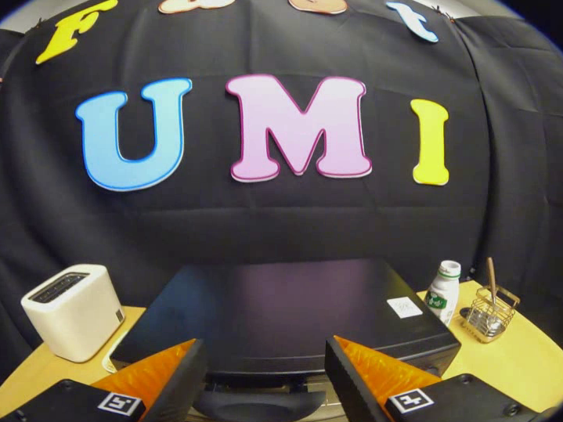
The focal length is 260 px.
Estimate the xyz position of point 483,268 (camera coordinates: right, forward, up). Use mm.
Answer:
(800, 750, -230)

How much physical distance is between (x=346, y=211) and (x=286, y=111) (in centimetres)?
33.6

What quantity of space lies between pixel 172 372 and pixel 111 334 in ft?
1.48

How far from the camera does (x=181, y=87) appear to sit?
22.04 inches

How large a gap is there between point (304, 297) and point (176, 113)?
0.58 meters

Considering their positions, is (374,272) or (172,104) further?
(172,104)

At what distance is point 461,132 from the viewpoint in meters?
0.68

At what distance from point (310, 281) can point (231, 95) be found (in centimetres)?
54.1

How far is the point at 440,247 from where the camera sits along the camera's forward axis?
0.74 metres

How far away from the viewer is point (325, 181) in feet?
2.13

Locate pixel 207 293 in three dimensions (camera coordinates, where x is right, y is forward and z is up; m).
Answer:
(-0.087, 0.280, -0.112)

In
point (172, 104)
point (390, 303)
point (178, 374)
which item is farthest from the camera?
point (172, 104)

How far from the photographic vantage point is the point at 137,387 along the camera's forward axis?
0.07 metres

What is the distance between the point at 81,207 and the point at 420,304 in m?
0.80

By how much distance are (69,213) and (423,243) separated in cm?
108.5

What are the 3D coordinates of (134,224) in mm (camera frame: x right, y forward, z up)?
(-390, 602, -32)

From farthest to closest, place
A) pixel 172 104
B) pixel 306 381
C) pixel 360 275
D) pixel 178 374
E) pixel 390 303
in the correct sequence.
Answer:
1. pixel 172 104
2. pixel 360 275
3. pixel 390 303
4. pixel 306 381
5. pixel 178 374

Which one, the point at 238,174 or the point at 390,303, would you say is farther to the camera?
the point at 238,174

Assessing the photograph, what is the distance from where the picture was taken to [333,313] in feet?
0.77

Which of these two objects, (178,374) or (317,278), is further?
(317,278)

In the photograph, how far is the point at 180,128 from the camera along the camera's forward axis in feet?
1.90

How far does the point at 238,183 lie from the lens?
62.4 centimetres

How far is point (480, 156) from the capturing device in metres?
0.71
